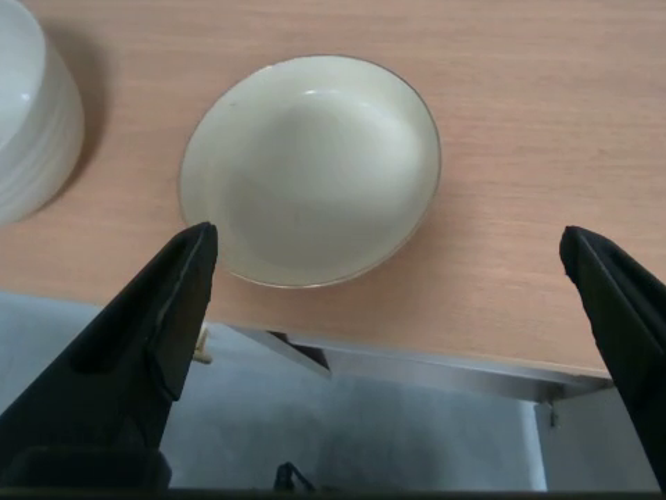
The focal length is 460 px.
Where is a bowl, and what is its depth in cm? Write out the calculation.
Position in the image: (310, 175)
Endpoints: (181, 171), (439, 171)
Size in the image = 439 - 181 = 258 px
True size ≈ 14.7 cm
Depth = focal length · true size / size in the image = 460 · 14.7 / 258 = 26.2 cm
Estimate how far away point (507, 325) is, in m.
0.22
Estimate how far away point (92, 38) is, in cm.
33.3
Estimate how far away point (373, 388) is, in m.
0.94
